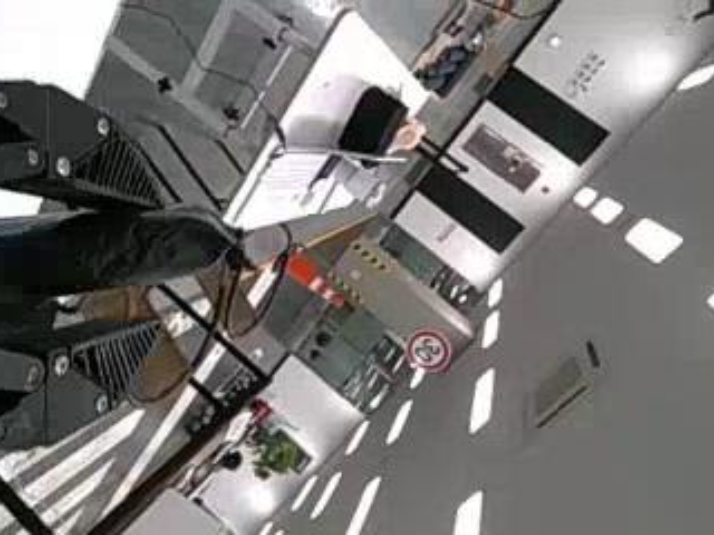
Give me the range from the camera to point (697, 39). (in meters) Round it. It's about 8.33 meters away.
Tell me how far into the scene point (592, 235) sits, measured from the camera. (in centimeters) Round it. Approximately 670 centimeters.
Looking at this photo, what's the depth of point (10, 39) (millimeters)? About 359 millimeters.
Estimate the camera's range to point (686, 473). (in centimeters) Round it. Estimated at 240 centimeters.
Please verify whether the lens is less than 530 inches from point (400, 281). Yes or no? Yes
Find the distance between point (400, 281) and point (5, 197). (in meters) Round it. Estimated: 7.84 meters.
